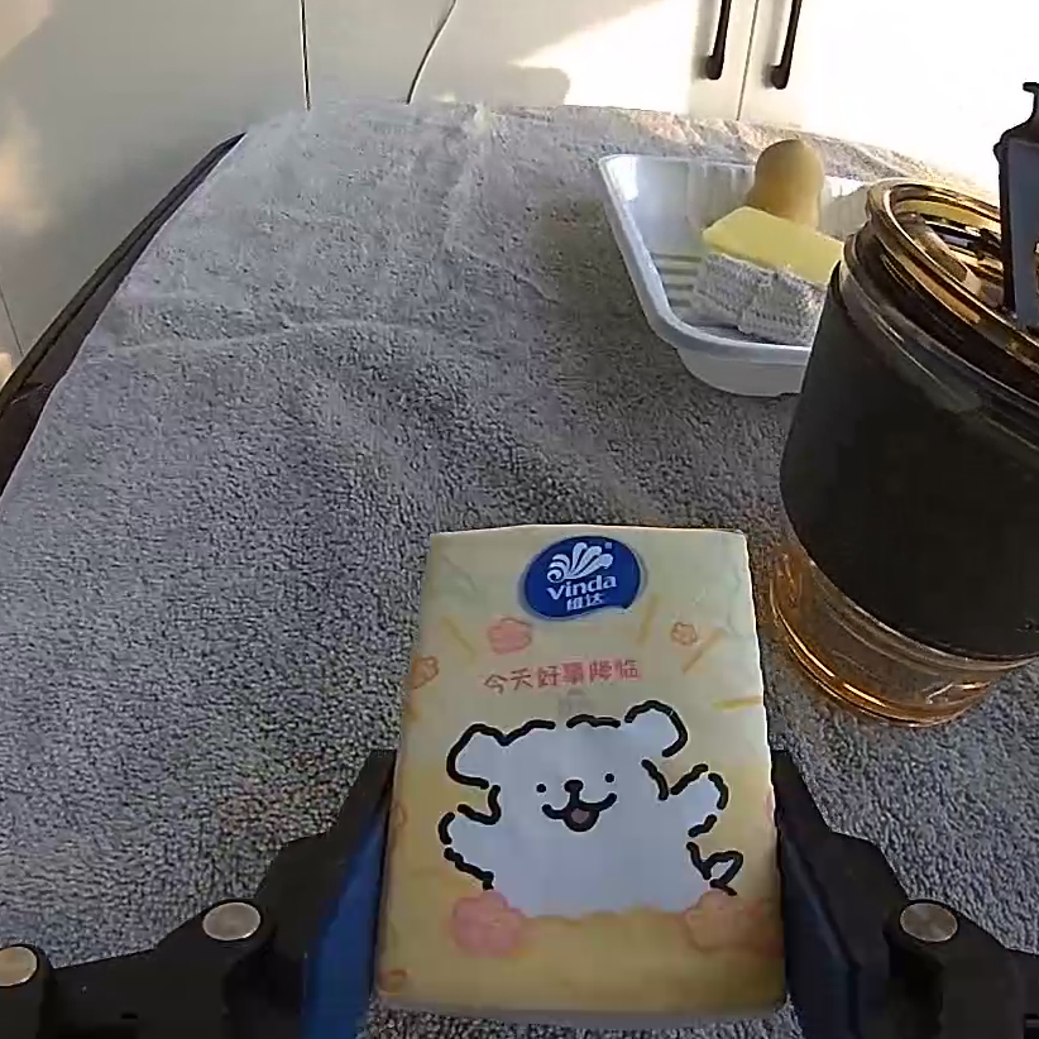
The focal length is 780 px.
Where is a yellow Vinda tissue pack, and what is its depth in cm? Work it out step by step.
Location: (582, 764)
Edges: (395, 771), (769, 777)
Size in the image = √((769 - 395)² + (777 - 771)²) = 374 px
Real size ≈ 5.1 cm
Distance from the camera = focal length × real size / size in the image = 780 × 5.1 / 374 = 10.6 cm
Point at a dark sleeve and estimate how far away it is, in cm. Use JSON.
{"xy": [992, 486], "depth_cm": 12.0}
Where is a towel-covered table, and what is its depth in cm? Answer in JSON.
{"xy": [278, 473], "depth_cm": 22.8}
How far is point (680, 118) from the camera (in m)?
0.522
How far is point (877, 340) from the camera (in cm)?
12.7
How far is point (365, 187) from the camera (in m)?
0.386
